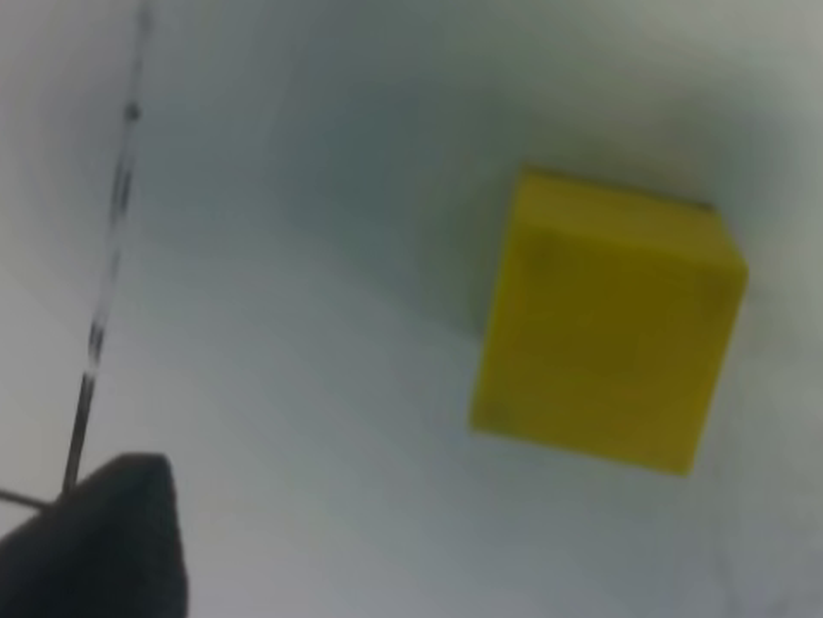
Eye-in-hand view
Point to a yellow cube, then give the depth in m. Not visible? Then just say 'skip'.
[608, 324], 0.149 meters

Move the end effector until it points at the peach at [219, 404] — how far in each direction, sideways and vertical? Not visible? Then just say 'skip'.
skip

